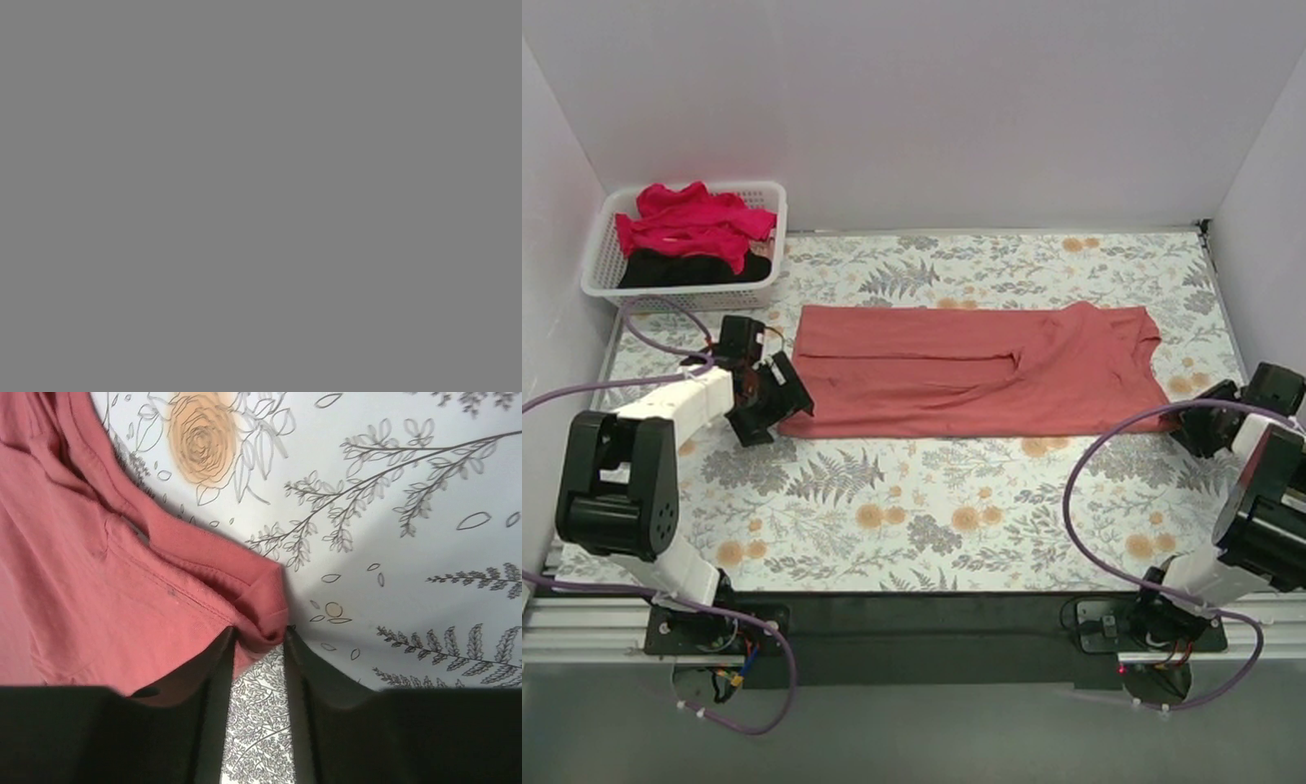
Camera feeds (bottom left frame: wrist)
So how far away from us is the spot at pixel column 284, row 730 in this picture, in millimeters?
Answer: 182 millimeters
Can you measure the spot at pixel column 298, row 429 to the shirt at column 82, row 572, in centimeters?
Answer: 17.9 centimeters
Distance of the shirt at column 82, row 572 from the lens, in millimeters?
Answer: 219 millimeters
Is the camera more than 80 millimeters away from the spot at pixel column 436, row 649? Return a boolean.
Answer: true
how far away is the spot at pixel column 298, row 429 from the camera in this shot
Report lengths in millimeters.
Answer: 112 millimeters
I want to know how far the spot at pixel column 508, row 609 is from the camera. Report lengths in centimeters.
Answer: 9.7 centimeters
